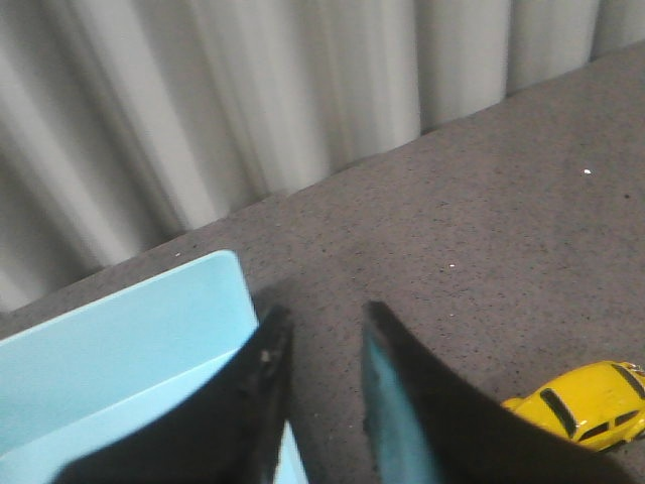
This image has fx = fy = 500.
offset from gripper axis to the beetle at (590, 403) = right 6.2 in and down 5.2 in
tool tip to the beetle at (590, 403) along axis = 5.4 in
